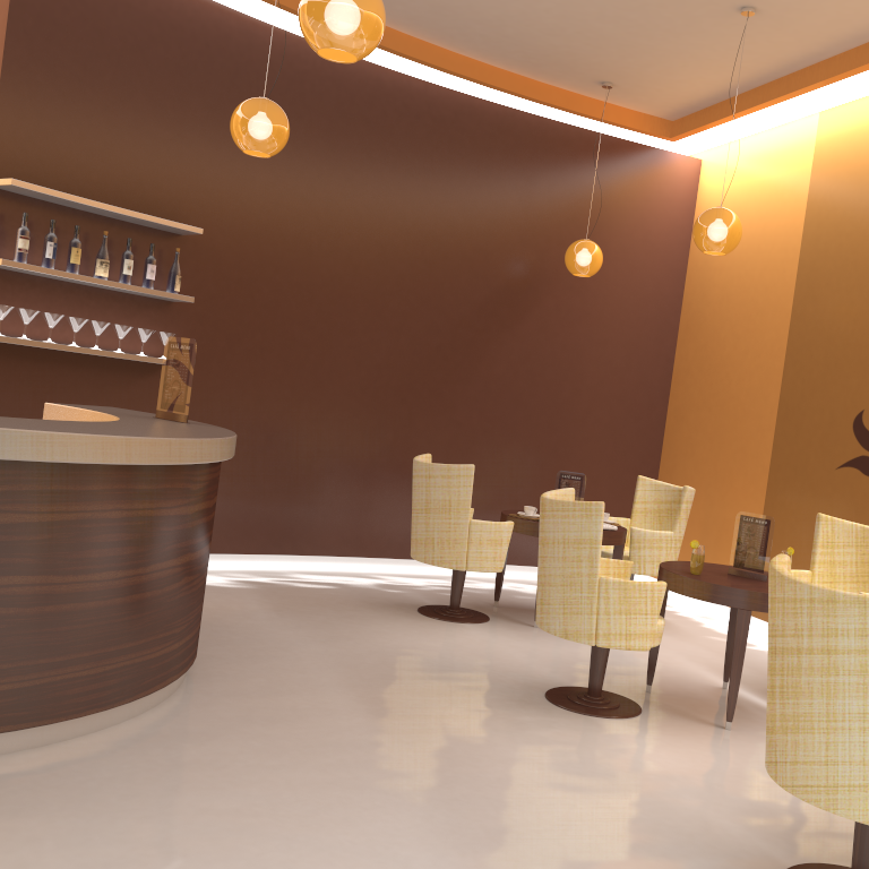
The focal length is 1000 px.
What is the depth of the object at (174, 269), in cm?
651.9
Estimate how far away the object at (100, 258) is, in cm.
615.2
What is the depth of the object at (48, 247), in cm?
587.5
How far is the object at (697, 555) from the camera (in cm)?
505.8
